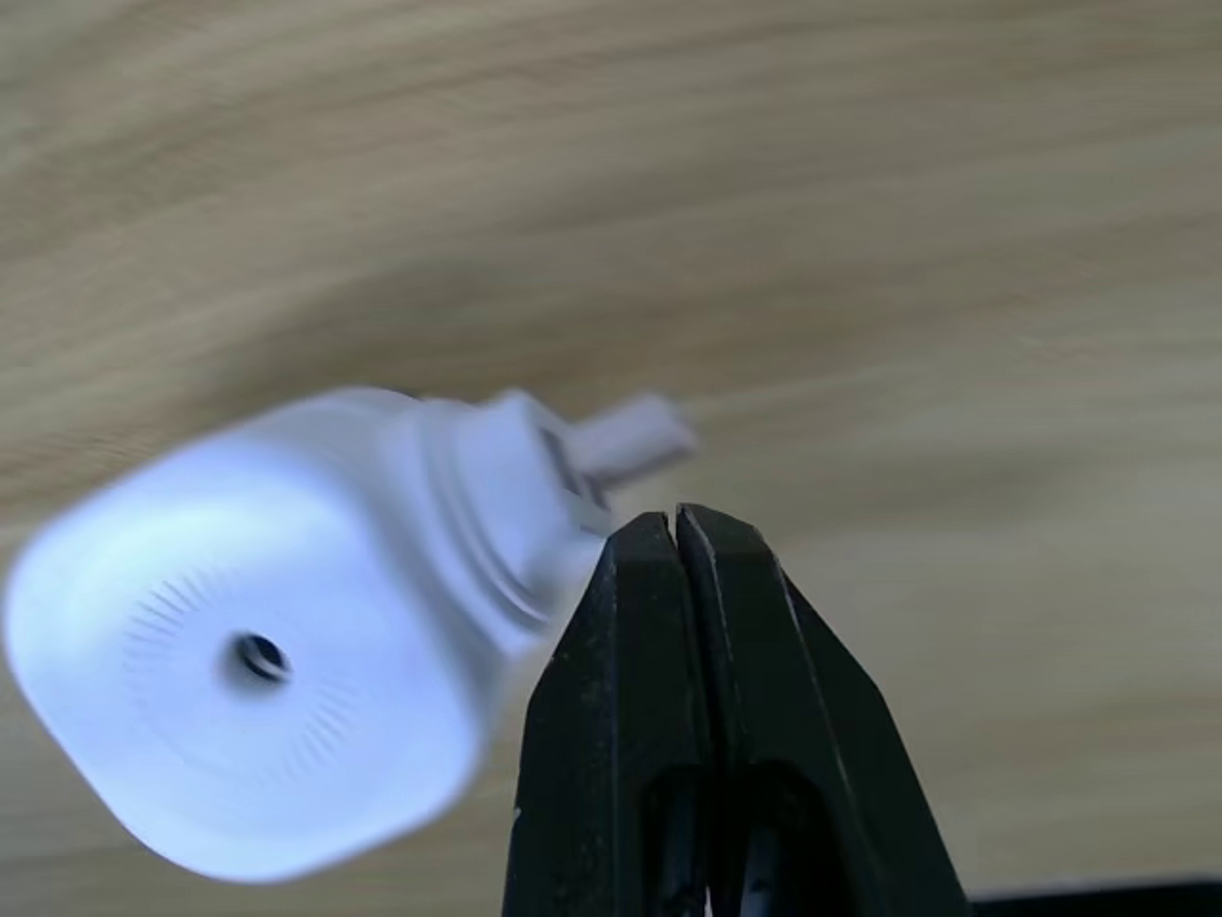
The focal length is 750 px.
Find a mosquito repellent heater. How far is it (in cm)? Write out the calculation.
Position in the image: (264, 639)
Edges: (56, 740), (607, 507)
Apparent size = sqrt((607 - 56)^2 + (740 - 507)^2) = 598 px
True size: about 7.7 cm
Depth = focal length * true size / apparent size = 750 * 7.7 / 598 = 9.7 cm
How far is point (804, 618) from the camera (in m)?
0.072
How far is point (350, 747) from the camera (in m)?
0.095
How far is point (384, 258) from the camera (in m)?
0.134
